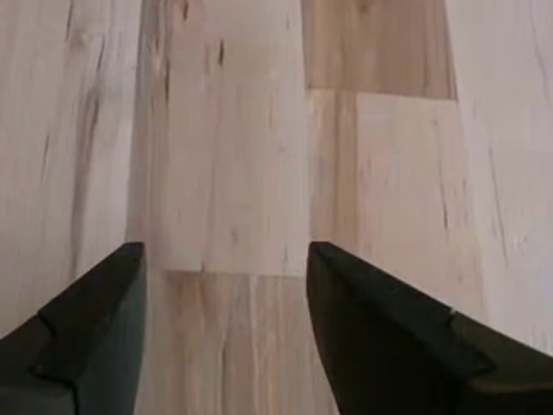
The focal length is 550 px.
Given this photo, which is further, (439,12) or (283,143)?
(439,12)

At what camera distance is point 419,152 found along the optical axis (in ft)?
0.495

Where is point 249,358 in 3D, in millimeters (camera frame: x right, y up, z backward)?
(-6, -33, -125)

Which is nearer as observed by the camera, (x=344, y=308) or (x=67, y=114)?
(x=344, y=308)

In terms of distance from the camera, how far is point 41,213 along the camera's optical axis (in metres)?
0.118

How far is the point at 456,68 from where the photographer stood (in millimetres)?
162

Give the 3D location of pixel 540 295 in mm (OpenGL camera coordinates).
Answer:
(64, -21, -150)

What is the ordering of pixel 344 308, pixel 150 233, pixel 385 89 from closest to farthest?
pixel 344 308 → pixel 150 233 → pixel 385 89

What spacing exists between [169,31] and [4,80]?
4.4 centimetres

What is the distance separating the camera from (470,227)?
0.149 metres

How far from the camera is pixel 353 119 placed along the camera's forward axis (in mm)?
148

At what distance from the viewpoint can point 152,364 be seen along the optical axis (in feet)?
0.387

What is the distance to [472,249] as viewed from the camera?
148mm

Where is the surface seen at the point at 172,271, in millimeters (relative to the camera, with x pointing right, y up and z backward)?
(-24, -14, -124)

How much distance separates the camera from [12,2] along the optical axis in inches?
5.06

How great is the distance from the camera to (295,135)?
142 millimetres

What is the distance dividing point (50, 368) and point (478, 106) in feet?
0.449

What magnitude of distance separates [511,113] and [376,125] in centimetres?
4.0

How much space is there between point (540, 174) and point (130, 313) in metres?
0.122

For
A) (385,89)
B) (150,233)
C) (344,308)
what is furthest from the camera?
(385,89)
